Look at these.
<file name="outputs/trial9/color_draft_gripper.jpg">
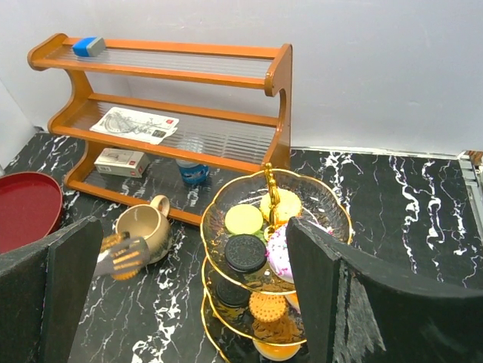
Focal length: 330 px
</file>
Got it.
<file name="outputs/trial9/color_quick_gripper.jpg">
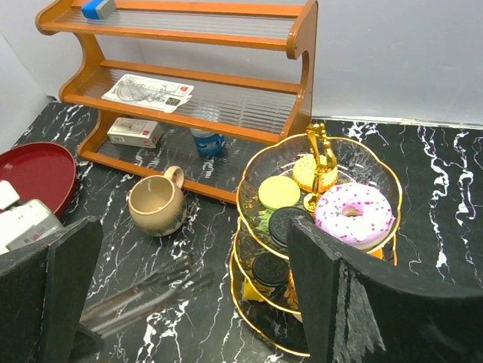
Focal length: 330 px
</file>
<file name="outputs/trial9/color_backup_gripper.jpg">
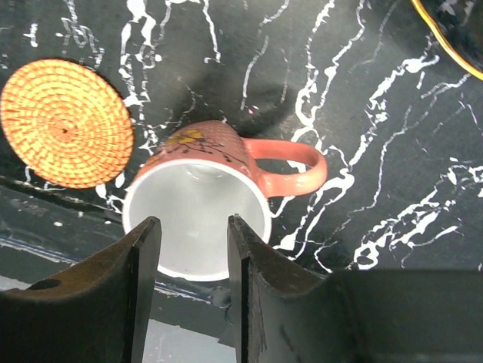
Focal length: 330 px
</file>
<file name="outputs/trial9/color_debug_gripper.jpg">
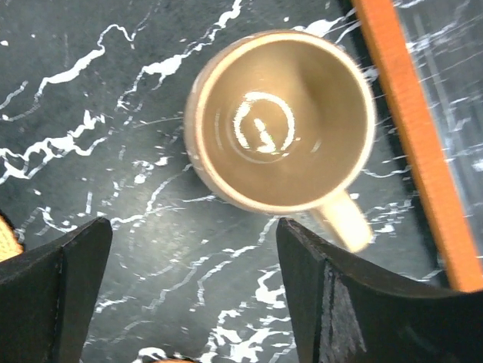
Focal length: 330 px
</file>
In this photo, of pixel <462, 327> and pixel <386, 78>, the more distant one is pixel <386, 78>.
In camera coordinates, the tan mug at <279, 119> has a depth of 0.236 metres.
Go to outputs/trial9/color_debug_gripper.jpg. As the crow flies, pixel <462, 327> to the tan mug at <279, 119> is 0.198 metres.
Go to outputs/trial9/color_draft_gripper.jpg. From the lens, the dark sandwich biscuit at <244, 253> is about 0.355 metres away.
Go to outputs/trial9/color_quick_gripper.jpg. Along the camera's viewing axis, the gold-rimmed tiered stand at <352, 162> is 0.363 metres out.
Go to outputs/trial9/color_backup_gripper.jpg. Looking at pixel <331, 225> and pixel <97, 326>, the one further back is pixel <331, 225>.
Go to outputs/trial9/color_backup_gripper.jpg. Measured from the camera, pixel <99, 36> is 0.227 metres away.
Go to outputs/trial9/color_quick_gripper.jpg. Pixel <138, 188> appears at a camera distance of 0.587 metres.
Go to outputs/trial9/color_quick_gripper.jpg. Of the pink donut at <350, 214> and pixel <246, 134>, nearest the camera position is the pink donut at <350, 214>.
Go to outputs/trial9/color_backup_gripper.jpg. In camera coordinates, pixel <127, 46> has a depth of 0.231 metres.
